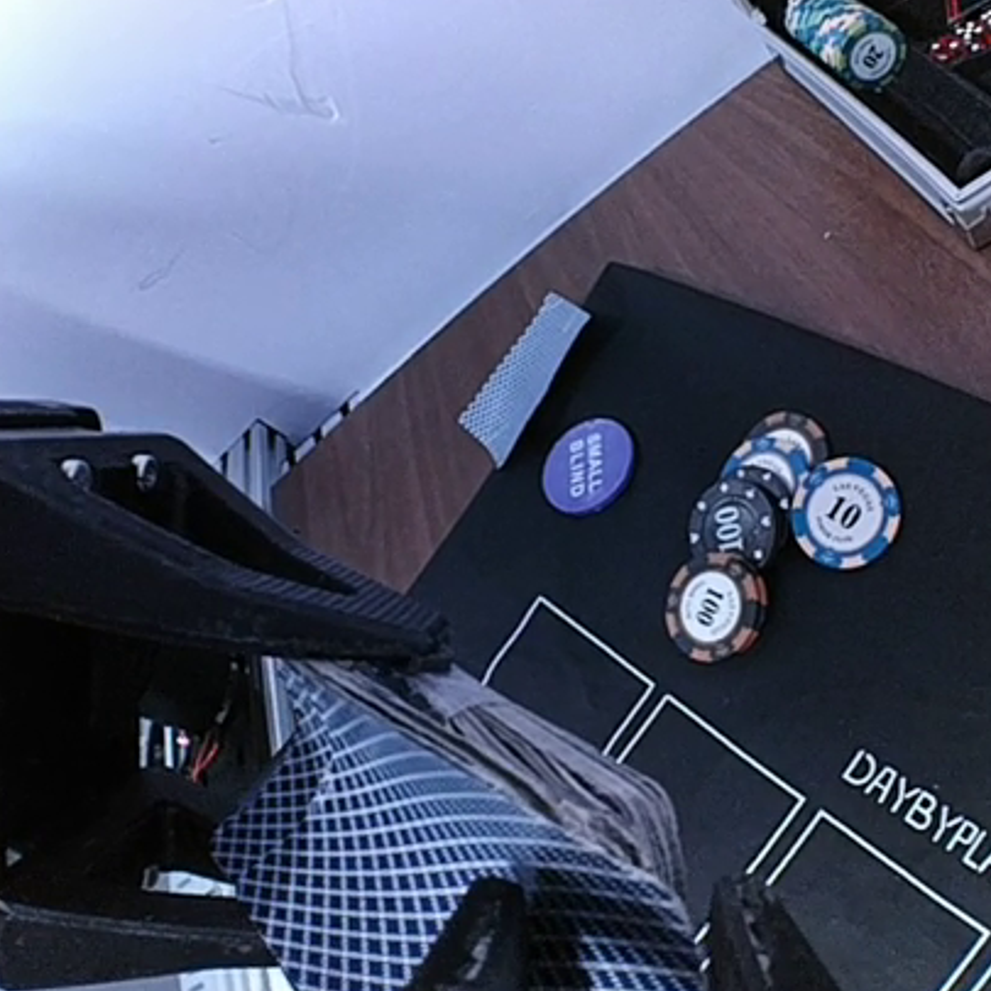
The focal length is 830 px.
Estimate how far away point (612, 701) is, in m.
0.313
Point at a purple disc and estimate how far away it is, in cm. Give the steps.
Location: (586, 475)
Endpoints: (553, 504), (626, 432)
Size in the image = √((626 - 553)² + (504 - 432)²) = 103 px
Real size ≈ 4.6 cm
Distance = focal length · real size / size in the image = 830 · 4.6 / 103 = 37.1 cm
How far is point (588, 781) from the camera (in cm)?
8.9
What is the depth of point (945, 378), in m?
0.299
